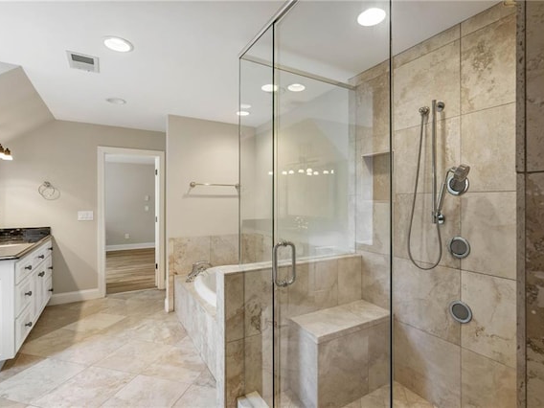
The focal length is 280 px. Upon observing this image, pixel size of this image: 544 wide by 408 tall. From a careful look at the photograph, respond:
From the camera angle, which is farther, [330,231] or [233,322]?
[330,231]

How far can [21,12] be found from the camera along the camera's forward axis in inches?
63.8

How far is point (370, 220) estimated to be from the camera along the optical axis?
2.15 meters

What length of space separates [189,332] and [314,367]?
5.20 feet

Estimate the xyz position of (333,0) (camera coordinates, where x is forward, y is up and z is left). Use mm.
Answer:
(1595, 1148, -349)

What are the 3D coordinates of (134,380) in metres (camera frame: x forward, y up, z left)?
(2.13, -1.31, 1.02)

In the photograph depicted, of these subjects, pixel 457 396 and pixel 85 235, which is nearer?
pixel 457 396

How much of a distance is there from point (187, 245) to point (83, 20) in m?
2.41

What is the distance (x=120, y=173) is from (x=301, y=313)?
22.7ft

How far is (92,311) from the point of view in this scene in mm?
3419

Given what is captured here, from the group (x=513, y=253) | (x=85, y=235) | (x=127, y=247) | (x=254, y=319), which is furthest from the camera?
(x=127, y=247)

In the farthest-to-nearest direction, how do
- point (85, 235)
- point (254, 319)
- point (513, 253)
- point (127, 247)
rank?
point (127, 247), point (85, 235), point (254, 319), point (513, 253)

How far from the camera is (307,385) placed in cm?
174

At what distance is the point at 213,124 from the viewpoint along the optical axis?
3.69m

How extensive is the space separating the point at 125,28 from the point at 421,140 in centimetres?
201

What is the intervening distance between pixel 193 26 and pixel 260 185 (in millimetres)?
1128

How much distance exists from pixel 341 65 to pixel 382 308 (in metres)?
1.79

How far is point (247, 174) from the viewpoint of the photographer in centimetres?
249

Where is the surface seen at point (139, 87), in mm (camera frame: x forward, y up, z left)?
(2694, 1095, 1245)

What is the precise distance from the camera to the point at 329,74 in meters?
2.15

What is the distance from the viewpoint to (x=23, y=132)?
3445 millimetres

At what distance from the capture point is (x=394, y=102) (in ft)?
6.67

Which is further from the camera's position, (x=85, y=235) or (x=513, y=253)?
(x=85, y=235)
